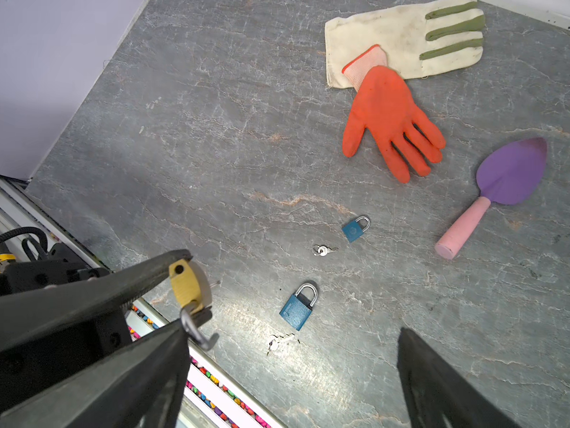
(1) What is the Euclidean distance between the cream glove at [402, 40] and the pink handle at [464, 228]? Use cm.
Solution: 30.1
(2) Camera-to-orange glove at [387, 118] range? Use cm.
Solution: 36.4
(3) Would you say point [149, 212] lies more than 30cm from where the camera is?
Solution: Yes
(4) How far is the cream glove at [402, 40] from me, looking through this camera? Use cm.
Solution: 38.6
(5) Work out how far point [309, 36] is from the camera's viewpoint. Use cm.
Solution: 43.7
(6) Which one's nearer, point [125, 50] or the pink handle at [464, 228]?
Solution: pink handle at [464, 228]
